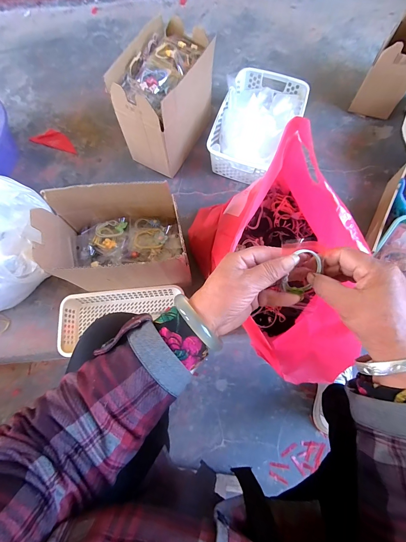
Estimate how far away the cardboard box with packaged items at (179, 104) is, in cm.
66.1
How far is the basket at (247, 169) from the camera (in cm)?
70.1
